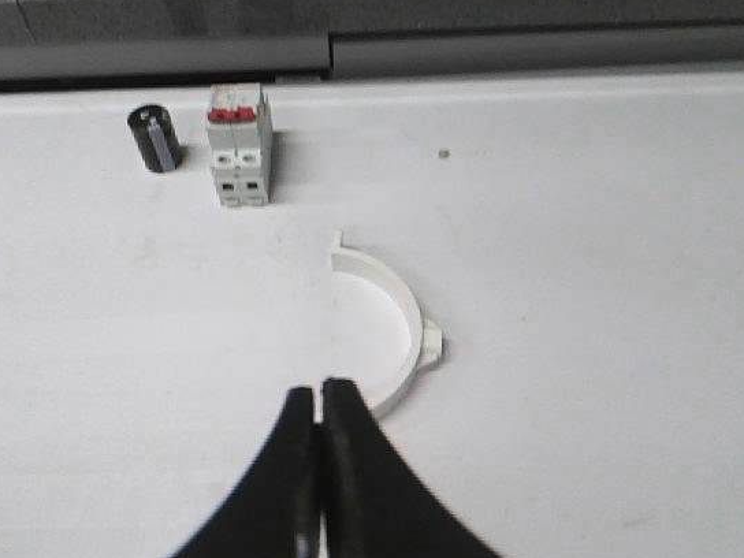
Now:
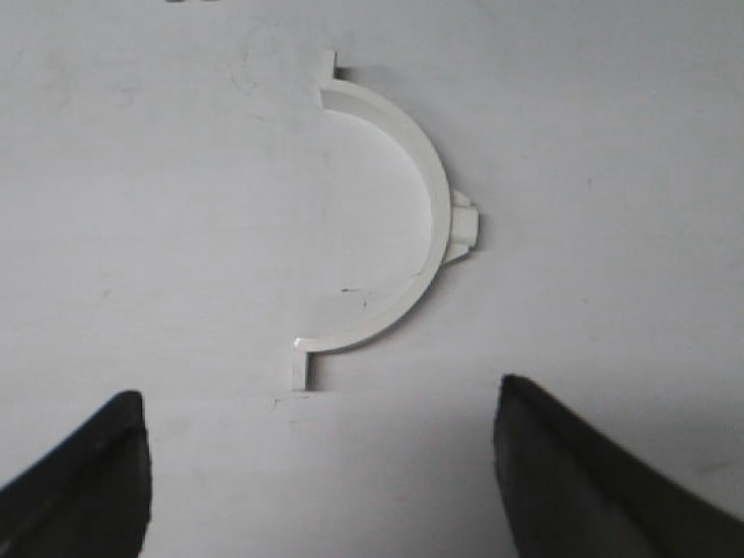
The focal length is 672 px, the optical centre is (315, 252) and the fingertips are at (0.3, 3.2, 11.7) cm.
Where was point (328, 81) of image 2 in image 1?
[337, 248]
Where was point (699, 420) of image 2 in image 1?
[618, 485]
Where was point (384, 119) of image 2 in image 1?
[376, 274]
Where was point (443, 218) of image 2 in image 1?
[417, 338]
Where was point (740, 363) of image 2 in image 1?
[646, 443]
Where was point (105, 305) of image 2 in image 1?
[168, 400]
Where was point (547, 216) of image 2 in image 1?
[494, 341]
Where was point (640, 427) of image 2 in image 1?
[574, 488]
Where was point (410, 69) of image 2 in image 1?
[393, 247]
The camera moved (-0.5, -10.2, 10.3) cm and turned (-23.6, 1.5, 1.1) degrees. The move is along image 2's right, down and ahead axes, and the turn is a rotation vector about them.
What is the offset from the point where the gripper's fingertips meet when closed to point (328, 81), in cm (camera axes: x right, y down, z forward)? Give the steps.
Match in image 1: (337, 248)
Lens distortion: small
With the camera's turn undone = (337, 248) rotated by (23.6, -1.5, -1.1) degrees = (317, -47)
Disparity in y = -47 − 81 = -128 px
Pixels from centre = -47 − 252 = -299 px
Depth = (focal length × move down − pixels from centre × move ahead) ÷ disparity = (672 × (-10.2) − (-299) × 10.3) ÷ (-128) = (-6854.4 − (-3079.7)) ÷ (-128) = -3774.7 ÷ (-128) = 29.5 cm
Right of the camera = (x − centre x) × depth ÷ focal length = (328 − 315) × 29.5 ÷ 672 = 0.6 cm
Down from the camera = (y − centre y) × depth ÷ focal length = (81 − 252) × 29.5 ÷ 672 = -7.5 cm
Offset = (right, down, depth) − fingertips = (0.6, -7.5, 29.5) − (0.3, 3.2, 11.7) = (0.3, -10.7, 17.8) cm
Between the fingers? no
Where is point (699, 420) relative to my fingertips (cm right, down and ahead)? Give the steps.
Match in image 1: (618, 485)
Lens distortion: small
With the camera's turn undone = (618, 485) rotated by (23.6, -1.5, -1.1) degrees = (584, 193)
Disparity in y = 193 − 420 = -227 px
Pixels from centre = 193 − 252 = -59 px
Depth = (focal length × move down − pixels from centre × move ahead) ÷ disparity = (672 × (-10.2) − (-59) × 10.3) ÷ (-227) = (-6854.4 − (-607.7)) ÷ (-227) = -6246.7 ÷ (-227) = 27.5 cm
Right of the camera ≈ 15.5 cm
Down from the camera ≈ 6.8 cm
Offset = (right, down, depth) − fingertips = (15.5, 6.8, 27.5) − (0.3, 3.2, 11.7) = (15.2, 3.6, 15.8) cm
Between the fingers? no
